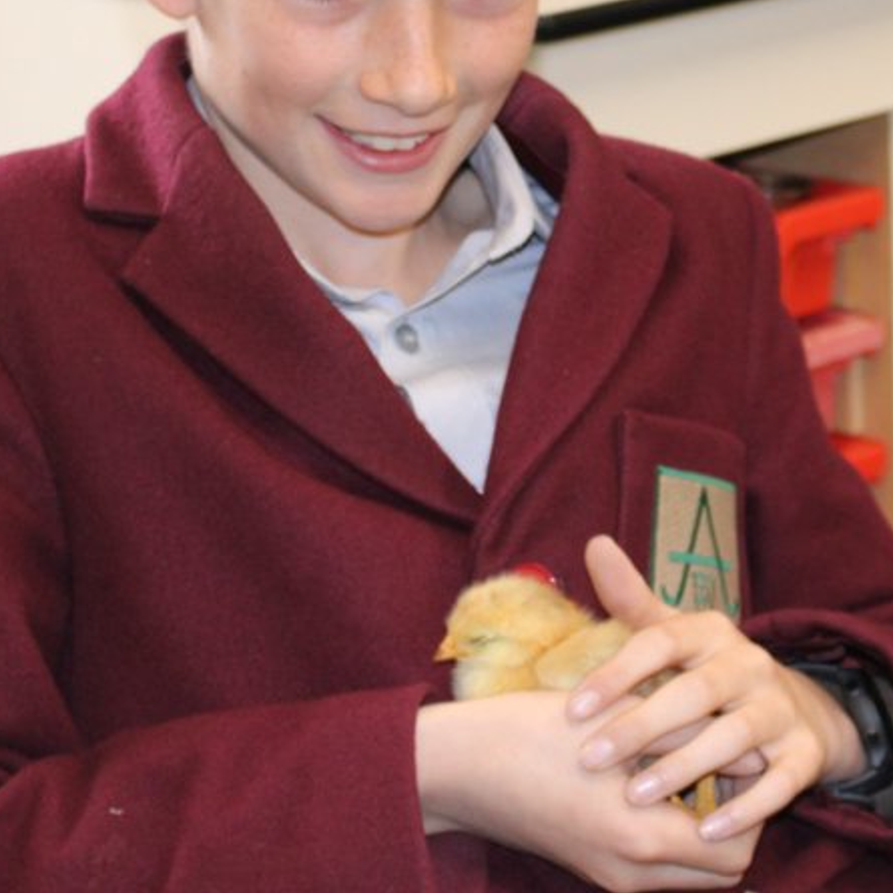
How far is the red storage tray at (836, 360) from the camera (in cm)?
194.3
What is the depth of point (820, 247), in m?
1.938
